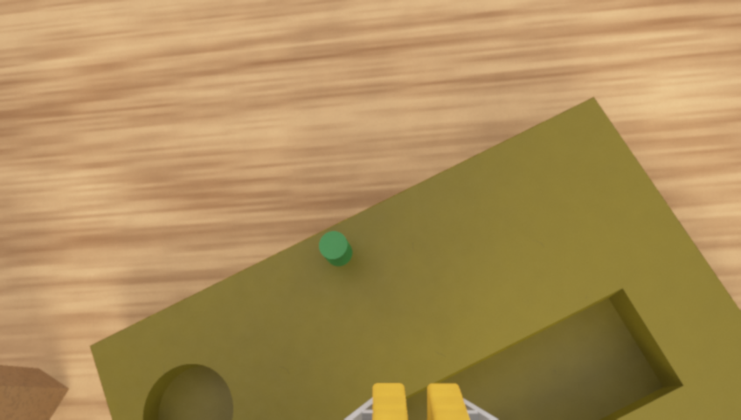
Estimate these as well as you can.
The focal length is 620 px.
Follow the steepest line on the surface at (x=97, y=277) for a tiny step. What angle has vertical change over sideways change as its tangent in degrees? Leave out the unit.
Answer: 0
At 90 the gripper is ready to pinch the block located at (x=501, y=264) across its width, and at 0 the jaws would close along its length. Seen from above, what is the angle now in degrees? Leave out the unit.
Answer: 26
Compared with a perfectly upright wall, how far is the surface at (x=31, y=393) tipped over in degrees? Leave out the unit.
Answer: 0
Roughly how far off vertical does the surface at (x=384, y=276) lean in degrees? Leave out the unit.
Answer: 90
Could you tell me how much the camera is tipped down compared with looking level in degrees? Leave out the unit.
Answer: 71
